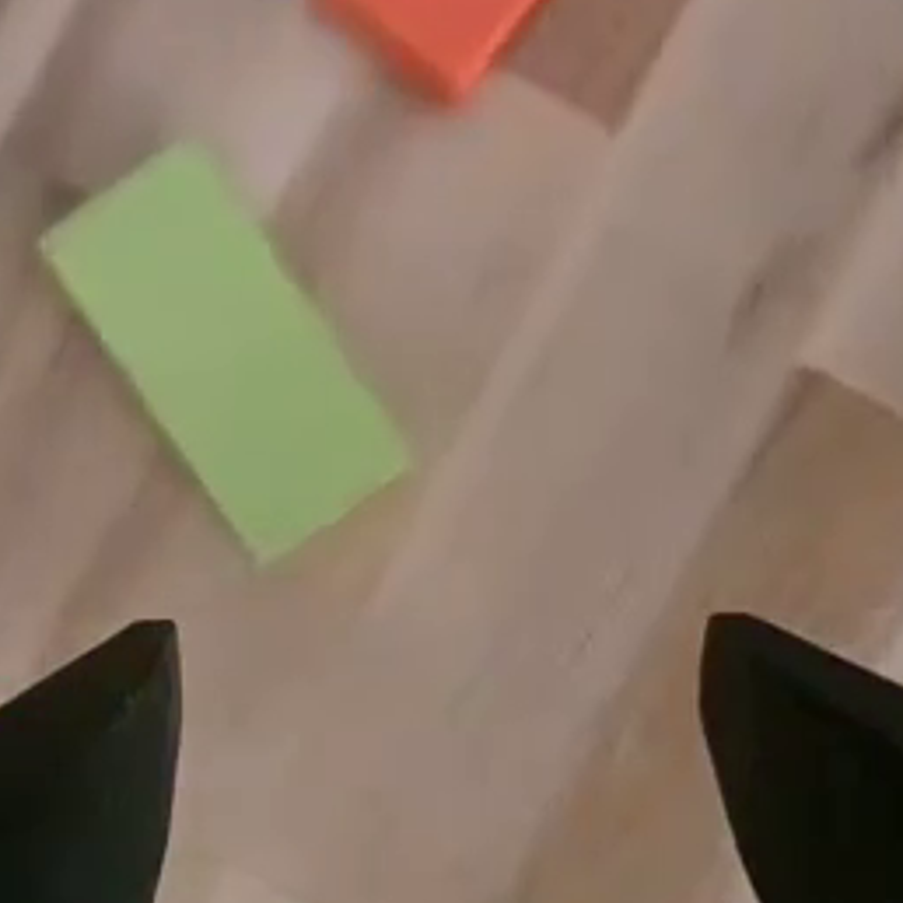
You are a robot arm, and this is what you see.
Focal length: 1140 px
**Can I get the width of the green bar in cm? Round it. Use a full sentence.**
The estimated width of the green bar is 3 cm.

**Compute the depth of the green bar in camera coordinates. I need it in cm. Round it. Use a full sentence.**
By my estimate, the green bar is 17 cm from the camera.

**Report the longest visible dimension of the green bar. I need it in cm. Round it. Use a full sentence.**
The longest measurement of the green bar is around 6 cm.

